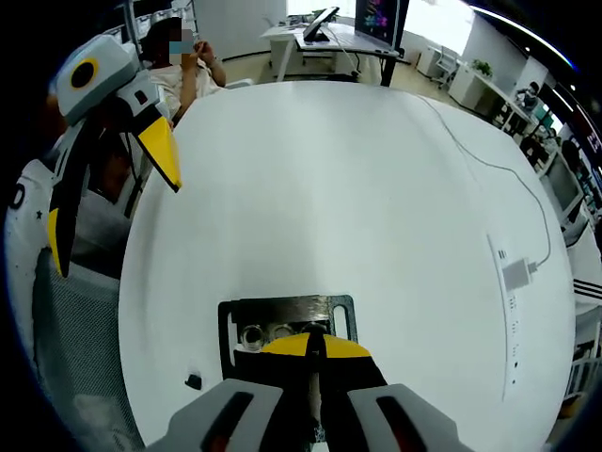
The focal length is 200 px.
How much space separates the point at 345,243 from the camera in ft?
0.71

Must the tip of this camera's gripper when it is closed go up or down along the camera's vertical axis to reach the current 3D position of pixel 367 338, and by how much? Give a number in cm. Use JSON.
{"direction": "down", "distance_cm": 3.7}

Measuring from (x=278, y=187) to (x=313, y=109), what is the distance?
20.1cm

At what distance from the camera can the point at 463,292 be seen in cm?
19.1

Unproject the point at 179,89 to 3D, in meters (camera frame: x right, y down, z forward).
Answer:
(-0.498, -0.572, 0.482)

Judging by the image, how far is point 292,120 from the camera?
1.000ft

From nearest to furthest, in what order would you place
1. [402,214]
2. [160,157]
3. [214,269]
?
[160,157]
[214,269]
[402,214]

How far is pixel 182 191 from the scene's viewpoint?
9.59 inches

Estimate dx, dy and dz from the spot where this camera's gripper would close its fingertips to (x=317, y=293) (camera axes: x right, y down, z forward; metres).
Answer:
(0.005, -0.007, 0.068)

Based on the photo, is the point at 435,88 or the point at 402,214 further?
the point at 435,88

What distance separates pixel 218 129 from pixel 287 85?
0.21m

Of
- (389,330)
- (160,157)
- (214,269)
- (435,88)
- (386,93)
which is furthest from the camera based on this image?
(435,88)

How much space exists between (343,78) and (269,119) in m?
1.54

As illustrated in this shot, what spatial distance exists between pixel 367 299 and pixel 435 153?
0.29 m

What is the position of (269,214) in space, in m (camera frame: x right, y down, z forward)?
(-0.046, -0.028, 0.229)

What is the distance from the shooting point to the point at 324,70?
75.12 inches

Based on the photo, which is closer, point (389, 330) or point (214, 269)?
point (389, 330)

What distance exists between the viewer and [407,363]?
0.531ft

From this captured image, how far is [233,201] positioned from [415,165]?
10.77 inches

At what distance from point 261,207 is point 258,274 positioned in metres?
0.08

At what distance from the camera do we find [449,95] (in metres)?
1.94

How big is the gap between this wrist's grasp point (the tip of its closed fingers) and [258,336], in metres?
0.05

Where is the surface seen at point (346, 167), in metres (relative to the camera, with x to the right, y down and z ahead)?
(0.052, -0.099, 0.260)

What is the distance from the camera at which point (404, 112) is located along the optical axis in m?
0.34

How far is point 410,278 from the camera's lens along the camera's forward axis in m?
0.20

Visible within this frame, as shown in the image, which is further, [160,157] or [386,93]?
[386,93]

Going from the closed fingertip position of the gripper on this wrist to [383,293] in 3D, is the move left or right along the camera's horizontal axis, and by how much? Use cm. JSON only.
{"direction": "right", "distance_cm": 7.4}
